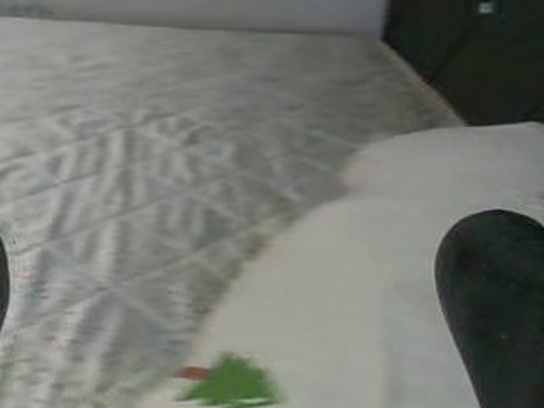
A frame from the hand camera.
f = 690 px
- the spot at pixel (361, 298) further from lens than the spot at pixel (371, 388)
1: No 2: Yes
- 2: Yes
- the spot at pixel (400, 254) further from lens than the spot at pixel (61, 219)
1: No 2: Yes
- 1: No
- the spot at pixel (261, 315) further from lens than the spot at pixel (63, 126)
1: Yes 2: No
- 2: No
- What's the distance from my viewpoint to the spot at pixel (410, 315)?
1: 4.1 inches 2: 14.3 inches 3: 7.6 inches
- 2: 14.3 inches
